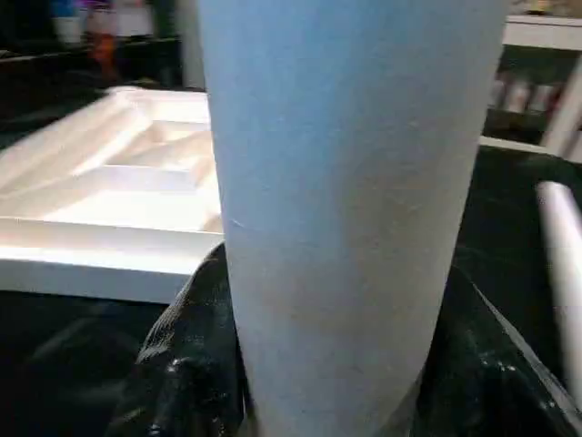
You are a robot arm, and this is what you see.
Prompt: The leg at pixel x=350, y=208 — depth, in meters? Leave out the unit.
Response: 0.050

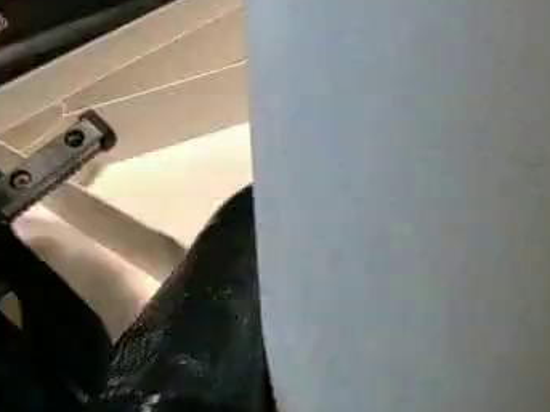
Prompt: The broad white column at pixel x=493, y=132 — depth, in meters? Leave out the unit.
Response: 0.053

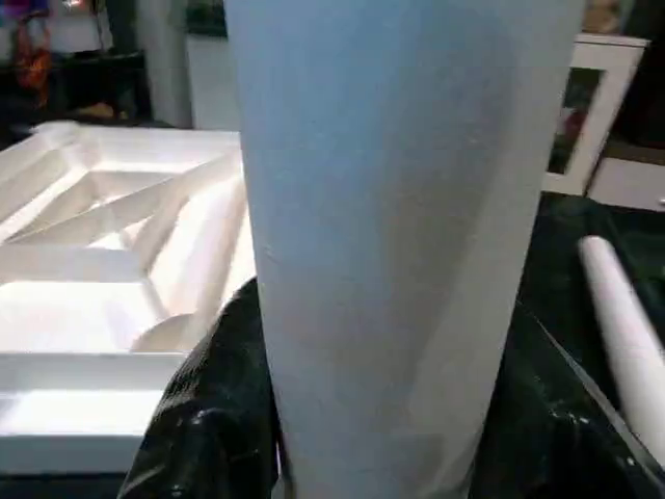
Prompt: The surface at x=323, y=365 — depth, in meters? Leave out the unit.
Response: 0.061

